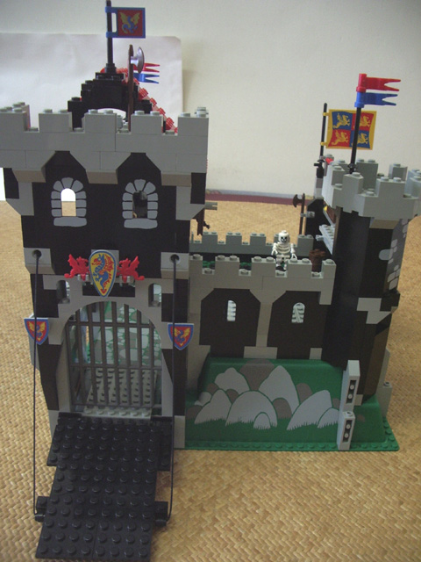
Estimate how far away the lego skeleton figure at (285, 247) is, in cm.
54.5
